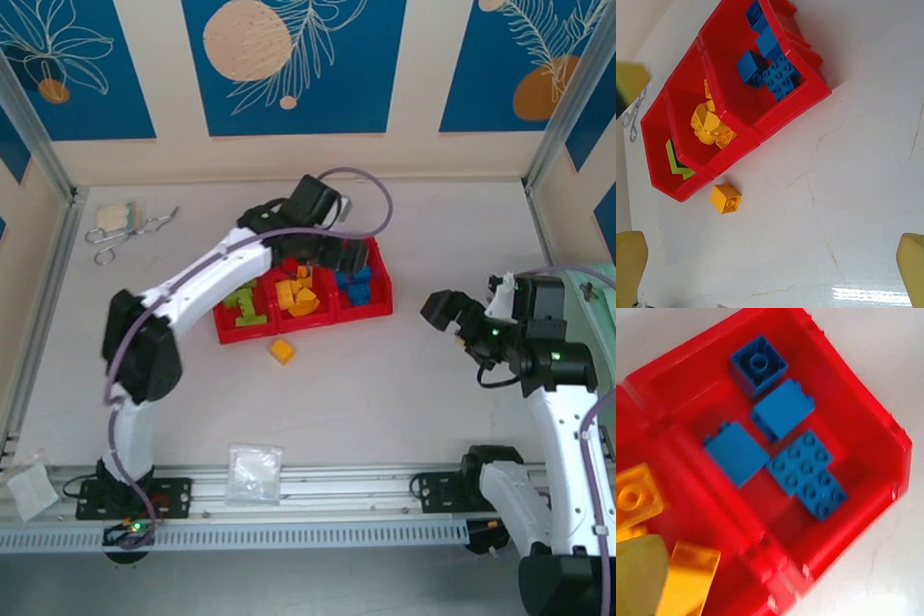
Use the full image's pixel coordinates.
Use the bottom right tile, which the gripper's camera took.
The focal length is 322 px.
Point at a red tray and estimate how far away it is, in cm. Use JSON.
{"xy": [865, 514], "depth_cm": 23.9}
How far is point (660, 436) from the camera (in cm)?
18.1
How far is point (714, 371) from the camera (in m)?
0.244
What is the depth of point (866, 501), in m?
0.243
